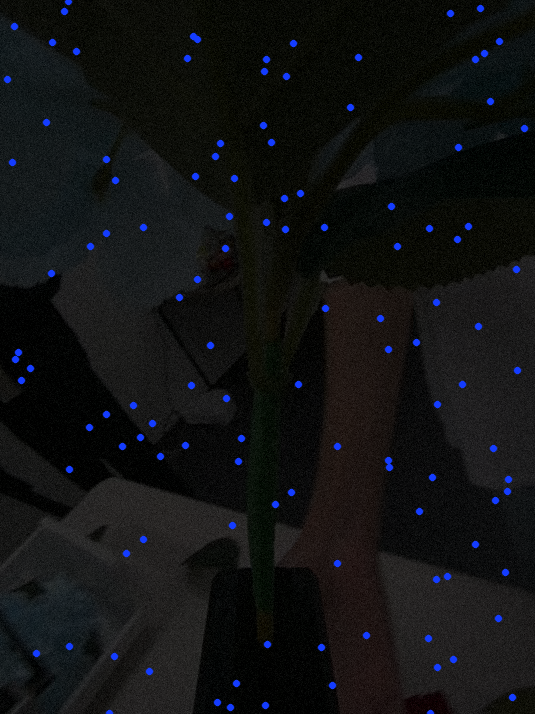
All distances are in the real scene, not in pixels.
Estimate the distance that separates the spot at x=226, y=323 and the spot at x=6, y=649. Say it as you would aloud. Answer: Two hundred forty-four centimetres
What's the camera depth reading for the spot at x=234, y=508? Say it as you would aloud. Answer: One hundred eighty-seven centimetres
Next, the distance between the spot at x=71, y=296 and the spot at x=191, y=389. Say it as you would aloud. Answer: Eighty-nine centimetres
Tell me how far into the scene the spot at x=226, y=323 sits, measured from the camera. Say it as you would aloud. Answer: Two hundred ninety-three centimetres
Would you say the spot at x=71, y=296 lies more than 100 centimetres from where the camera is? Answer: Yes
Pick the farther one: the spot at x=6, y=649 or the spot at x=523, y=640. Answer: The spot at x=6, y=649
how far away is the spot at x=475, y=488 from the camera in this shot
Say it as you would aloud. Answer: One hundred forty-three centimetres
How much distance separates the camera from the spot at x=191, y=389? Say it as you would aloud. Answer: Two hundred seventy-six centimetres
